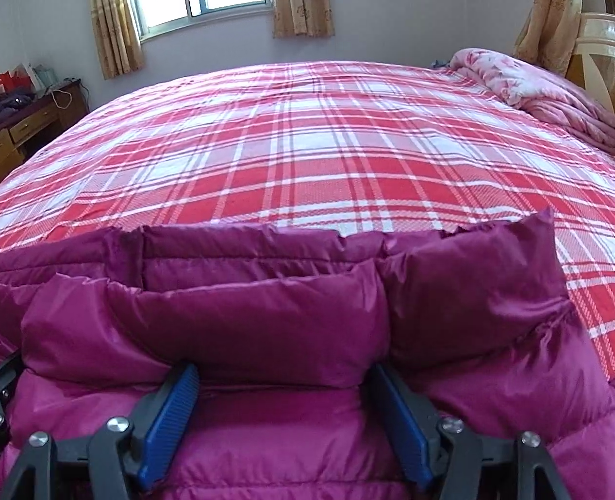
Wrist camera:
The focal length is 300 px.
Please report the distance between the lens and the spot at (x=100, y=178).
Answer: about 0.306 meters
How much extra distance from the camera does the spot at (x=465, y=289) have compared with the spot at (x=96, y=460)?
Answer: about 0.051 meters
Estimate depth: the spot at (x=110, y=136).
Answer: about 0.467 meters
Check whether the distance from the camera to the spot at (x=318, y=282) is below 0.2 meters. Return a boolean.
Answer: true
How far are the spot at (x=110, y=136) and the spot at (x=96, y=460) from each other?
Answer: about 0.611 meters
